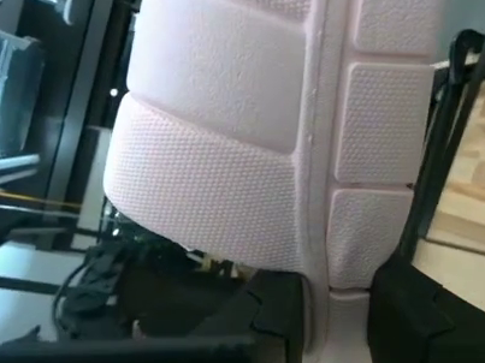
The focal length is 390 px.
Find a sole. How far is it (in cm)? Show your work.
Pixel: (267, 142)
Edge pixels: (113, 135), (411, 197)
Apparent size = √((411 - 113)² + (197 - 135)²) = 304 px
Real size ≈ 6.4 cm
Distance from the camera = focal length × real size / apparent size = 390 × 6.4 / 304 = 8.2 cm
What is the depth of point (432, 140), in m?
0.57
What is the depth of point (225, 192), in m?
0.08
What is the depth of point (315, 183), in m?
0.08
